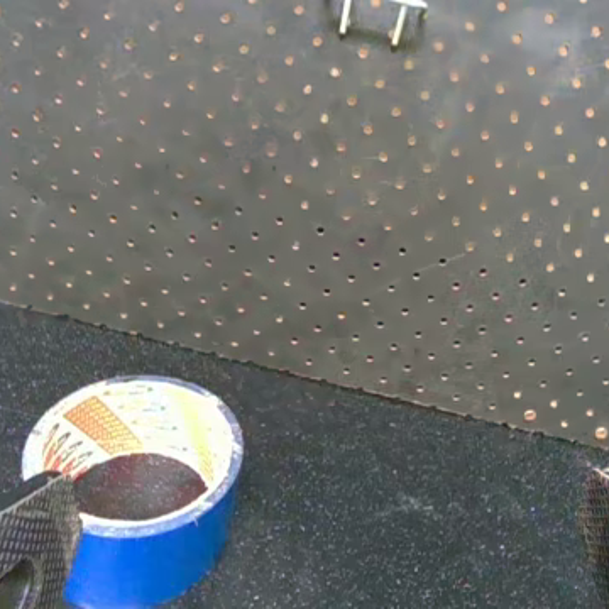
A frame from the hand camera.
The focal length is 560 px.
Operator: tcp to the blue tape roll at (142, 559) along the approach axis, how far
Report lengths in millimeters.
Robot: 64 millimeters
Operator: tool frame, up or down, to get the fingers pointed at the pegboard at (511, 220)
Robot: down
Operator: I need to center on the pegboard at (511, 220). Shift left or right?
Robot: right
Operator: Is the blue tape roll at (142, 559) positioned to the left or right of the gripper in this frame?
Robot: left
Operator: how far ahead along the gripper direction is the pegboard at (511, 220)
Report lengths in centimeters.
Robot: 24.4 centimeters
